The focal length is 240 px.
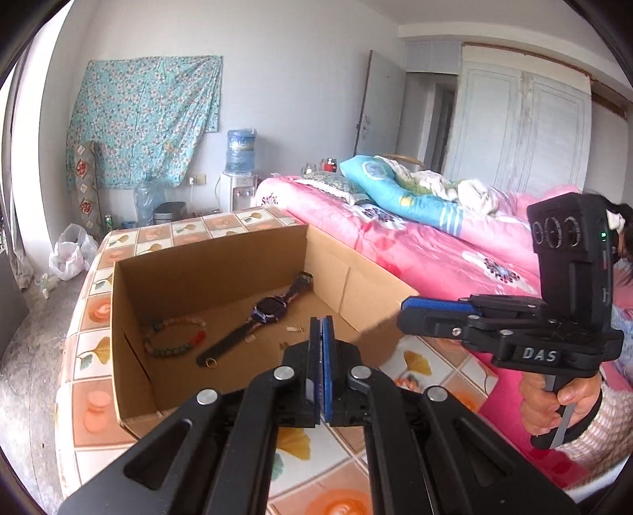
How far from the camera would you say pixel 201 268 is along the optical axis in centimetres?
31.6

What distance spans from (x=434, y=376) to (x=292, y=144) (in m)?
2.458

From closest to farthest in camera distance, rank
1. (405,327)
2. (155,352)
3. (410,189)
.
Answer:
(405,327)
(155,352)
(410,189)

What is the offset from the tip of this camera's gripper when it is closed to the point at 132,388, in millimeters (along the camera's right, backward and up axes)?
(-155, -11, -68)

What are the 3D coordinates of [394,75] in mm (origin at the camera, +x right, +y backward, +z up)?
(1026, -2345, 2524)

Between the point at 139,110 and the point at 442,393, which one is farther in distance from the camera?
the point at 139,110

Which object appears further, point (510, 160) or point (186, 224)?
point (510, 160)

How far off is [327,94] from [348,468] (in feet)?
9.277

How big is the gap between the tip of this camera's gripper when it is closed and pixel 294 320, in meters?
0.238

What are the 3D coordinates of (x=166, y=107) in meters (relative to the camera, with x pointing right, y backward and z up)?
(-1.241, -1.394, 1.316)

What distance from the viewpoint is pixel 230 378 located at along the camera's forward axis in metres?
0.256

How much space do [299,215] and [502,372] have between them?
0.711m

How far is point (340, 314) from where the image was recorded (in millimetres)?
379

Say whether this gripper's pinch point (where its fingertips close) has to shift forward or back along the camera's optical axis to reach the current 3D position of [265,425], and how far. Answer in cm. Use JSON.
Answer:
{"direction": "back", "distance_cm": 7.5}

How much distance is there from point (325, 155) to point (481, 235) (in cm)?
223.8

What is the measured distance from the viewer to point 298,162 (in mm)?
2406

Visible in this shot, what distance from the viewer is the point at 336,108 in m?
2.276

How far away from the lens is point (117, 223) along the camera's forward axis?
1579mm

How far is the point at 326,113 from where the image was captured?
88.51 inches

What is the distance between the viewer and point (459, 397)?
254 mm

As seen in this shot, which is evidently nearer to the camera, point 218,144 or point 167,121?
point 167,121

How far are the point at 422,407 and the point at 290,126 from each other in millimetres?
2556

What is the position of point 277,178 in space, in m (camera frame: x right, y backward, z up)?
(-0.170, -0.987, 0.379)

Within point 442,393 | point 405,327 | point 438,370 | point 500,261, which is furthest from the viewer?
point 500,261

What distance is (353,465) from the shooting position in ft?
0.594

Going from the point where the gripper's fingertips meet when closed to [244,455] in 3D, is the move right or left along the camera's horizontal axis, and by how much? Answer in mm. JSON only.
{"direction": "left", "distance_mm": 18}

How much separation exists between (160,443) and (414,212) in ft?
2.832
